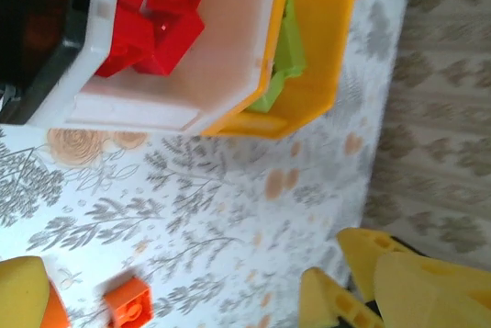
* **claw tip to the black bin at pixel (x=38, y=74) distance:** 106 mm
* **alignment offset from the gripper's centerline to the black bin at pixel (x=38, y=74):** left by 70 mm / up by 32 mm
